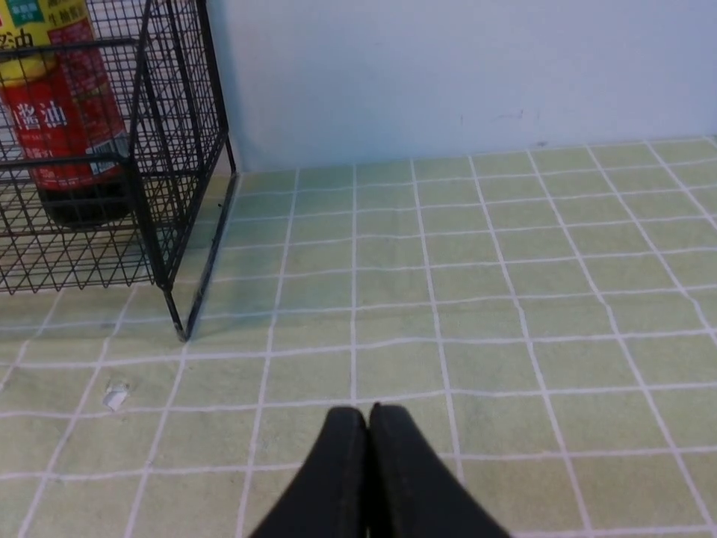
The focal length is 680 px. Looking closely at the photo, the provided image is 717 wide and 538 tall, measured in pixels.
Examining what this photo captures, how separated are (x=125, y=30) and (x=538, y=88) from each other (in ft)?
1.100

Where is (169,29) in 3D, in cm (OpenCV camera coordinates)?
(-12.6, -15.9, 45.4)

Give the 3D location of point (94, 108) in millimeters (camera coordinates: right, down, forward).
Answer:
(-170, -103, 437)

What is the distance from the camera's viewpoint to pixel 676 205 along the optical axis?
50.1 cm

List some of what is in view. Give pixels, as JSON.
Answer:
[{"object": "rack", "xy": [166, 225]}]

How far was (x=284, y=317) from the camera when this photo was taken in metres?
0.418

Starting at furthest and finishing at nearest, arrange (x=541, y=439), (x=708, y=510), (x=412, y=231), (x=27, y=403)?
(x=412, y=231) > (x=27, y=403) > (x=541, y=439) > (x=708, y=510)

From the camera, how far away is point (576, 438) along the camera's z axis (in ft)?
1.058

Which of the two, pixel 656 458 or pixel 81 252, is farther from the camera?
pixel 81 252

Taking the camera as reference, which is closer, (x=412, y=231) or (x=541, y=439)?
(x=541, y=439)

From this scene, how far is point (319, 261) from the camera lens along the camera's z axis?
0.469 metres

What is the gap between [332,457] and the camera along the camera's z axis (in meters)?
0.094

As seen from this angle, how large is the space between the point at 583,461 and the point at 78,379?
27.1 centimetres

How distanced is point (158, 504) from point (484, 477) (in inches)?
5.84

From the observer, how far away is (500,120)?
0.581 metres

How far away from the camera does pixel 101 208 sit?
44.6 centimetres

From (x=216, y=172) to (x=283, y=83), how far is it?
97mm

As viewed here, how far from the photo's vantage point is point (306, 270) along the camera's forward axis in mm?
461
